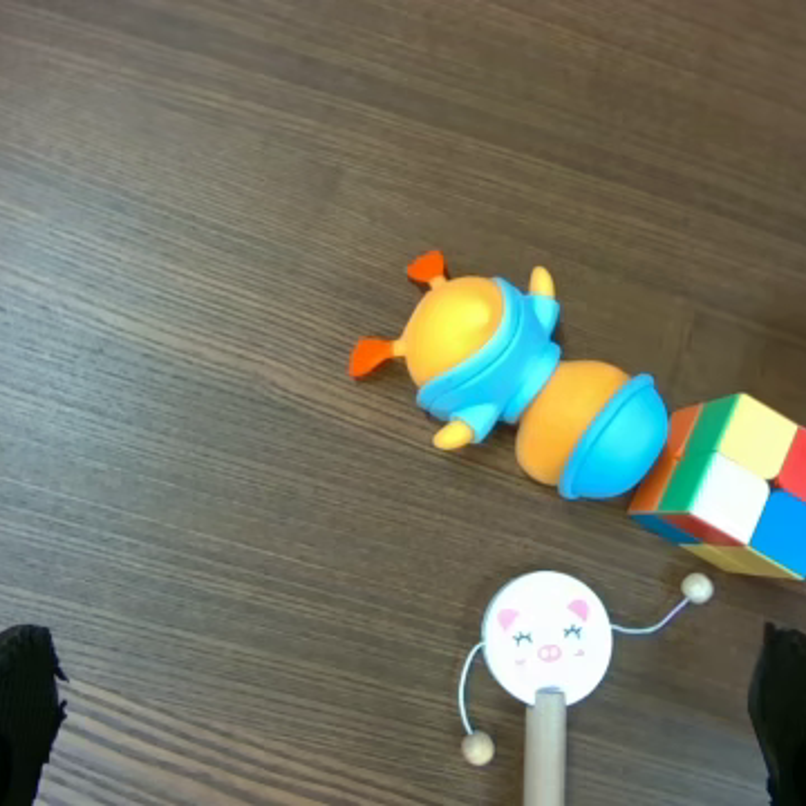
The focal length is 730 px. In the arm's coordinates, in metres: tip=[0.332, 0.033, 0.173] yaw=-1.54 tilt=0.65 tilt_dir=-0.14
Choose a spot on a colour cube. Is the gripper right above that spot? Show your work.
Colour cube: pixel (737, 493)
Where the gripper would land: (342, 580)
Error right in the image ~ 0.135 m
Error up in the image ~ 0.032 m
Image right, in the arm's axes = (cos(yaw), sin(yaw)) = (cos(-1.54), sin(-1.54)) = (0.031, -1.000)
Image up, in the arm's axes = (-sin(yaw), cos(yaw)) = (1.000, 0.031)
Move = error right * image right + error up * image up = 0.135 * (0.031, -1.000) + 0.032 * (1.000, 0.031) = (0.036, -0.134) m
Goal = tip + move = (0.332, 0.033) + (0.036, -0.134) = (0.368, -0.101) m
Distance to move = sqrt(0.036**2 + (-0.134)**2) = 0.139 m
Lined up (within 0.02 m)? 0.139 >= 0.02, so no
